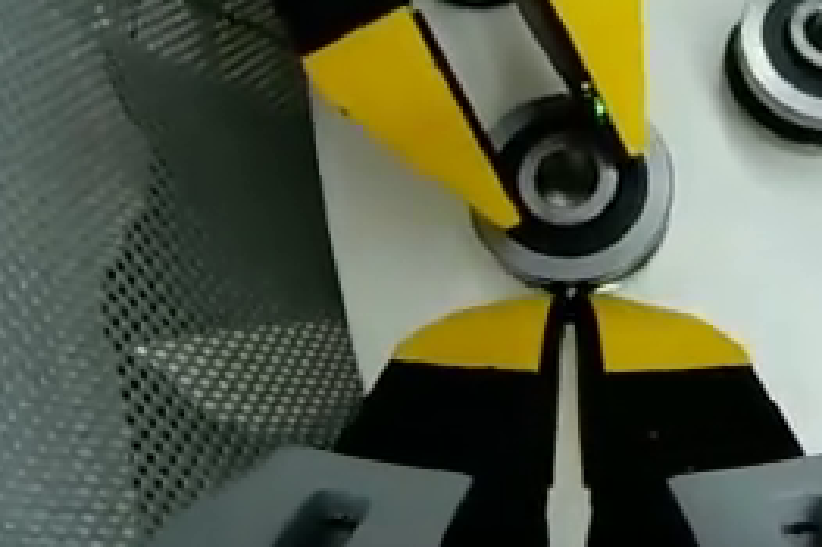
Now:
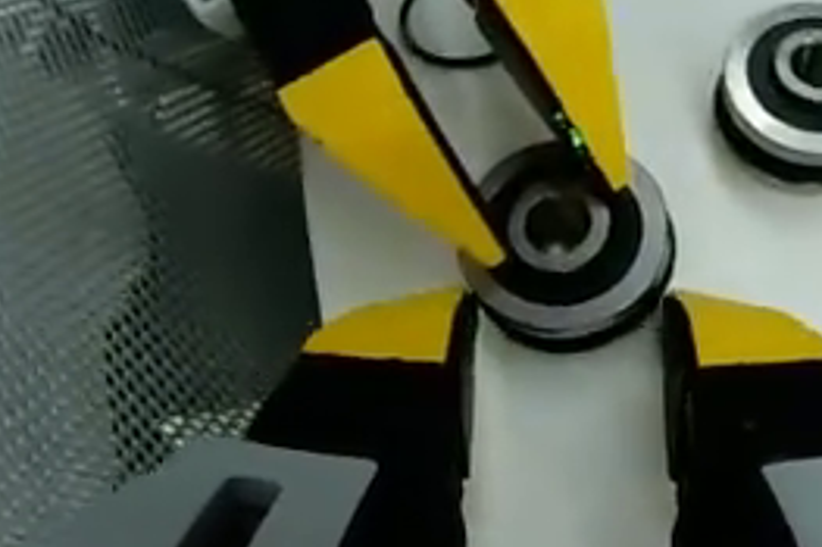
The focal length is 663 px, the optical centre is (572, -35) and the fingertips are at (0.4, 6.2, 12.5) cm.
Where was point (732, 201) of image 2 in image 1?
[735, 157]
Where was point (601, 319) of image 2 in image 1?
[602, 272]
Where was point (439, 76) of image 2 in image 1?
[450, 20]
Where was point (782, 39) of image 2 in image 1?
[798, 3]
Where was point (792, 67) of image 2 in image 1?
[805, 32]
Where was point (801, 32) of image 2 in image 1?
out of view
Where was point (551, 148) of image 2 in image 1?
[563, 101]
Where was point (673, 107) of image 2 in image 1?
[683, 57]
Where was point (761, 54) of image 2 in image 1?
[776, 17]
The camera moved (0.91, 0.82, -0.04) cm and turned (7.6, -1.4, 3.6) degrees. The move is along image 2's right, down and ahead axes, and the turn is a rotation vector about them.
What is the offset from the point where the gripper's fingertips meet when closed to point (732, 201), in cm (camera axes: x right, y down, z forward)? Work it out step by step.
Same point in image 1: (735, 157)
Lens distortion: too large to triangulate
Depth ~ 13.6 cm
Right of the camera ~ 3.5 cm
Down from the camera ~ 5.2 cm
Offset = (right, down, depth) - fingertips = (3.5, 5.2, 13.6) - (0.4, 6.2, 12.5) = (3.1, -1.0, 1.1) cm
Between the fingers? maybe
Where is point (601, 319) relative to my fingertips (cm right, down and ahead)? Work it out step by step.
Same point in image 1: (602, 272)
Lens distortion: too large to triangulate
Depth ~ 10.9 cm
Right of the camera ~ 0.5 cm
Down from the camera ~ 6.5 cm
Offset = (right, down, depth) - fingertips = (0.5, 6.5, 10.9) - (0.4, 6.2, 12.5) = (0.1, 0.3, -1.6) cm
Between the fingers? yes
